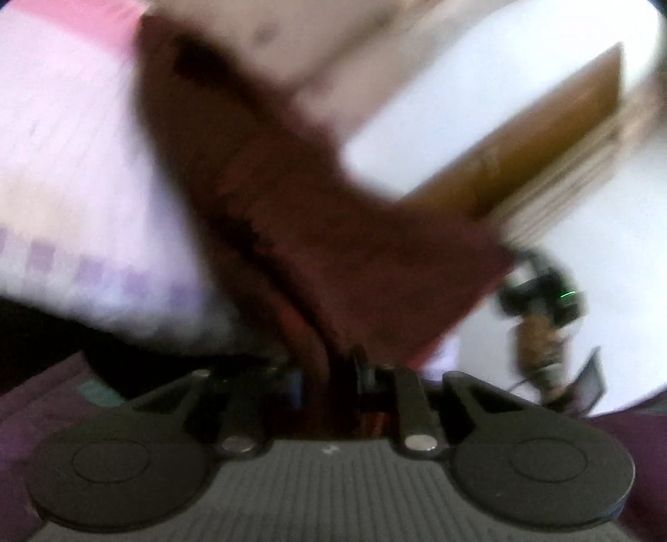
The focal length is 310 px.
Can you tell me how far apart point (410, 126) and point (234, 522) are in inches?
38.98

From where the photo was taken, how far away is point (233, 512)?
0.04m

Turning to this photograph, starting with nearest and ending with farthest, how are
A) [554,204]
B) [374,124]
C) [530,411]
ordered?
[530,411], [374,124], [554,204]

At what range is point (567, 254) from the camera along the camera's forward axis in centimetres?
140.8

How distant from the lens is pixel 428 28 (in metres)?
0.57

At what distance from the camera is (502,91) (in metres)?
0.80

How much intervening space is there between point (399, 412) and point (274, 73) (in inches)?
28.66

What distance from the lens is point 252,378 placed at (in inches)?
3.60

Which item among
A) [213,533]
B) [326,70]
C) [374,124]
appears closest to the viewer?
[213,533]

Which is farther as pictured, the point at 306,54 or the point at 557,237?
the point at 557,237

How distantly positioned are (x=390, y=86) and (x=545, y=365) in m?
0.73

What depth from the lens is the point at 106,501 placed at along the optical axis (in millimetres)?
35

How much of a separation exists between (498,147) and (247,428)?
1.32m

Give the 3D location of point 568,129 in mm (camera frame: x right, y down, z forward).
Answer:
(1151, -715, 1050)

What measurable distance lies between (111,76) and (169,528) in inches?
11.91

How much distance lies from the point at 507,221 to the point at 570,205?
471mm

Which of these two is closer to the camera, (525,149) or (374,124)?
(374,124)

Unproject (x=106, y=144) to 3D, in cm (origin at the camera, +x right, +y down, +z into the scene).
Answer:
(-14.2, -8.6, 15.2)

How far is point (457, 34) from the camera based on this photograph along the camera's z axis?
1.969 ft

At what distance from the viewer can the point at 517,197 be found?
1374 millimetres

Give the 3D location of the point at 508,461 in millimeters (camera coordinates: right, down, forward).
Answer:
(37, 37, 48)

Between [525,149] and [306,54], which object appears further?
[525,149]

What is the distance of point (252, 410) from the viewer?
74 millimetres
